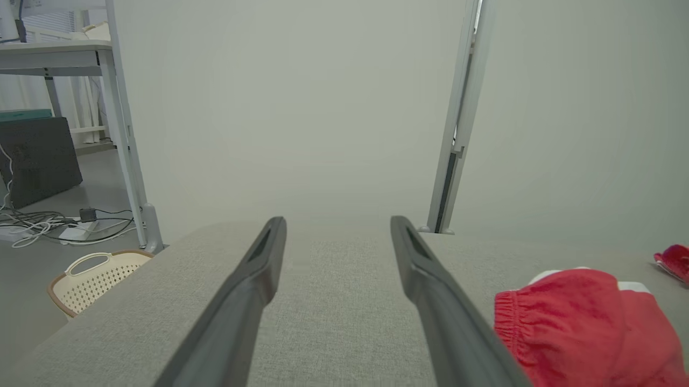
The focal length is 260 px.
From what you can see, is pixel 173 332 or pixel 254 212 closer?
pixel 173 332

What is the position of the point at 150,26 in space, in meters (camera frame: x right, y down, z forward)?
(-0.535, -0.503, 0.708)

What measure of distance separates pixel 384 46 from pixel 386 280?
62.2cm

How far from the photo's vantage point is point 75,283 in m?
0.699

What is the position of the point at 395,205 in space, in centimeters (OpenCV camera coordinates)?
(16.9, -0.3, 84.8)

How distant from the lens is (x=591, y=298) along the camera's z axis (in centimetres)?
19.1

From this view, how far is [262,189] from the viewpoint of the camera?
86.4 cm

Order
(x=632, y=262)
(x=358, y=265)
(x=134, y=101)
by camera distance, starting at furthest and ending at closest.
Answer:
(x=134, y=101)
(x=632, y=262)
(x=358, y=265)

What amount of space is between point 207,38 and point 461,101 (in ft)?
2.375

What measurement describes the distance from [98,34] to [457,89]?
1.071 meters

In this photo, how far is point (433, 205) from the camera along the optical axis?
839mm

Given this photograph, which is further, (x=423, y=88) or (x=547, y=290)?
(x=423, y=88)

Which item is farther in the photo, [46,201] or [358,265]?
[46,201]

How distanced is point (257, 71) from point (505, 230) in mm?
891

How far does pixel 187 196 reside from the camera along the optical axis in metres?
0.895

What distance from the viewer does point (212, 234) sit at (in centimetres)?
49.6

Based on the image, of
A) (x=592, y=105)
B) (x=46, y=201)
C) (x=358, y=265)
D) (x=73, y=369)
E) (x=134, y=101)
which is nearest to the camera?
(x=73, y=369)

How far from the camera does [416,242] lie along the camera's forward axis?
91mm

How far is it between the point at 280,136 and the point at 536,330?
0.756 m

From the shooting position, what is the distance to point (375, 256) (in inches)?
16.47

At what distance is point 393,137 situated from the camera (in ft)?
2.532

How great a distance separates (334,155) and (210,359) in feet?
2.539

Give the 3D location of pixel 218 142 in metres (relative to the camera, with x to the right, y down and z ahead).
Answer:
(-0.385, -0.198, 0.816)
